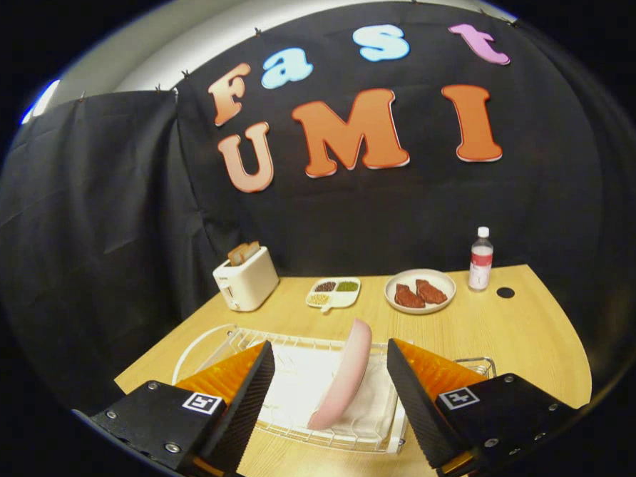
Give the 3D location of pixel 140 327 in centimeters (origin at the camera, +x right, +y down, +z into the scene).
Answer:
(-78.4, 42.9, 72.1)

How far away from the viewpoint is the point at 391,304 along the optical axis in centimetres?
53.9

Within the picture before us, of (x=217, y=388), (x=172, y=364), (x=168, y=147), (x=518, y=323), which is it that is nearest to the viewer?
(x=217, y=388)

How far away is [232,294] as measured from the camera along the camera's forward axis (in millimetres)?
620

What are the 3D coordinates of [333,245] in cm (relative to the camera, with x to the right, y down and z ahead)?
(5.4, 2.9, 82.7)

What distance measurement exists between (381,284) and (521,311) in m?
0.427

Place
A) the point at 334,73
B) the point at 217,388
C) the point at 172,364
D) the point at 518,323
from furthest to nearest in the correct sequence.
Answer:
the point at 334,73, the point at 172,364, the point at 518,323, the point at 217,388

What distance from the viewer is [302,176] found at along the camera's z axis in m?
0.771

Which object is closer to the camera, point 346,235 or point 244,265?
point 244,265

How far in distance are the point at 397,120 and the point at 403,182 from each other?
22.0 centimetres

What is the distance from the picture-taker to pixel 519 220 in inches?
20.96

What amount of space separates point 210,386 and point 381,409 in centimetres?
32.8

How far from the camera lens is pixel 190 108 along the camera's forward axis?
829 mm

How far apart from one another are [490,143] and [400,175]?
12.57 inches

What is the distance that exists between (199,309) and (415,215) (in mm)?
798

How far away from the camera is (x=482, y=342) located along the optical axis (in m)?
0.337

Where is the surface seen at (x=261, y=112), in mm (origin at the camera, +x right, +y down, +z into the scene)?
(-213, -536, 727)

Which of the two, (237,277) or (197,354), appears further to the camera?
(237,277)

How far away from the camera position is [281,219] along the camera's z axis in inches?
34.35

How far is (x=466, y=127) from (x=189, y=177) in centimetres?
113.0

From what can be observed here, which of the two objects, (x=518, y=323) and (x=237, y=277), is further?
(x=237, y=277)

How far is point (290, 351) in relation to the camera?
1.456 ft

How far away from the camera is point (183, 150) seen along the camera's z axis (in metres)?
0.938
